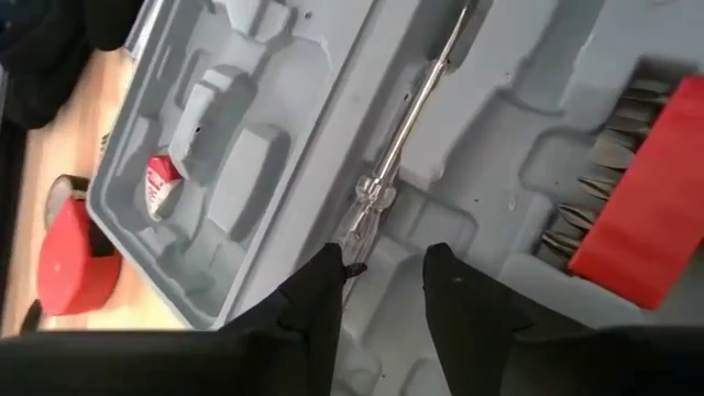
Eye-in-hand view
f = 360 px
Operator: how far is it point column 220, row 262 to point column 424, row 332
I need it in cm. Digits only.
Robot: 9.8
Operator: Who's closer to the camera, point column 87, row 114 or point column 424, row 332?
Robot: point column 424, row 332
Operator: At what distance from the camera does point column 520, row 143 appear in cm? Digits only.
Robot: 10.4
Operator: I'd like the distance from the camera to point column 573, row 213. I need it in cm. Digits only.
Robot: 9.2
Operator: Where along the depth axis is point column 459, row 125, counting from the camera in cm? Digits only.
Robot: 10.5
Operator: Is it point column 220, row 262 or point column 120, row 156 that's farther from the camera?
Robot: point column 120, row 156
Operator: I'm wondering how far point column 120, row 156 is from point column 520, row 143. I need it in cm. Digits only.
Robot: 20.6
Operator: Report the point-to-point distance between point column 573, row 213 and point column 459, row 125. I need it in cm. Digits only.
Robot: 3.9
